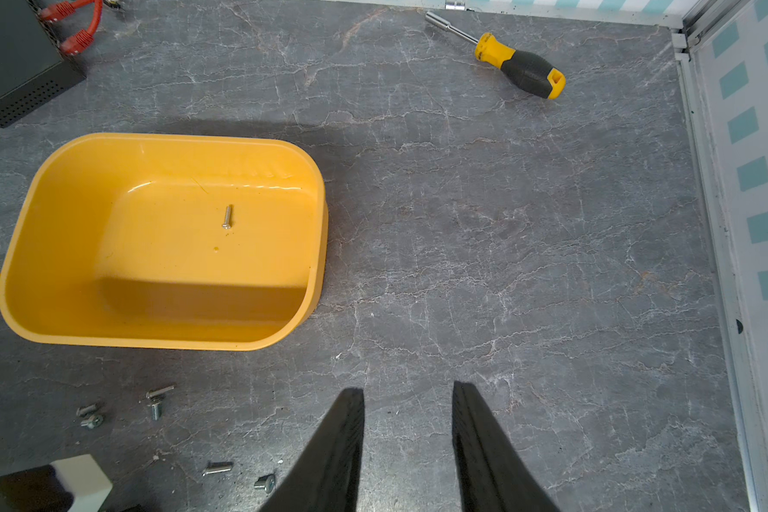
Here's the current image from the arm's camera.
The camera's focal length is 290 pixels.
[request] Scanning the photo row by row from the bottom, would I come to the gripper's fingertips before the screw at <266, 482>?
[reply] No.
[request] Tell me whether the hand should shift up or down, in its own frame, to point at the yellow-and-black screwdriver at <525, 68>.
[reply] In the end effector's frame, the vertical direction toward the yellow-and-black screwdriver at <525, 68> is up.
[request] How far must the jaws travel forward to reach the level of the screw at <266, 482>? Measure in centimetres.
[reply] The remaining forward travel before the fingers are even with the screw at <266, 482> is 7.6 cm.
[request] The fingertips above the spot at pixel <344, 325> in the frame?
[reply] No.
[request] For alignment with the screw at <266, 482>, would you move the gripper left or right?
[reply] Compared with the jaws, the screw at <266, 482> is off to the left.
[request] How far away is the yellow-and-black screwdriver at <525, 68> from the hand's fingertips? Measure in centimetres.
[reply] The separation between the fingertips and the yellow-and-black screwdriver at <525, 68> measures 35.8 cm.
